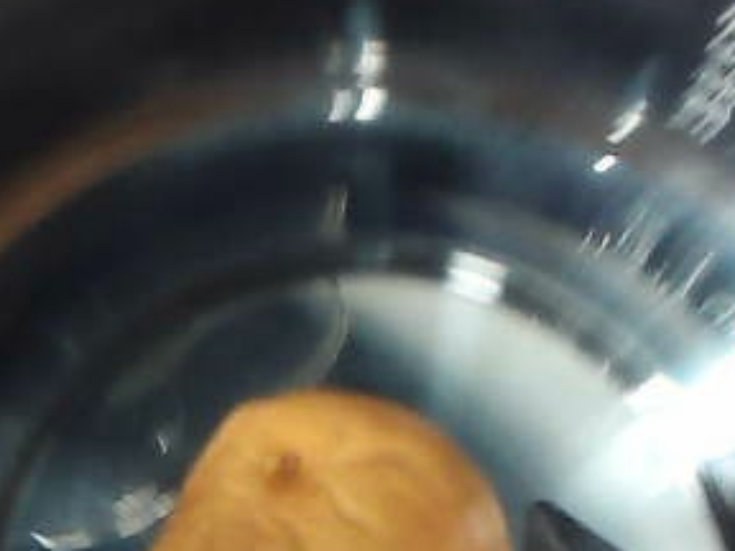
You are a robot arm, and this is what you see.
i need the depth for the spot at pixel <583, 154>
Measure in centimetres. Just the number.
20.4

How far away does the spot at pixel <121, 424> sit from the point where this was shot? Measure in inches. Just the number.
8.7

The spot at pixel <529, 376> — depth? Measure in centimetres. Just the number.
21.5

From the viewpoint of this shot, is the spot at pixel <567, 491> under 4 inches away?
no

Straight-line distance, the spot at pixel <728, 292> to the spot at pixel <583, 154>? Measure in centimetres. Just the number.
3.3

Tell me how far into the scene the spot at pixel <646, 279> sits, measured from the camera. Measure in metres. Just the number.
0.202

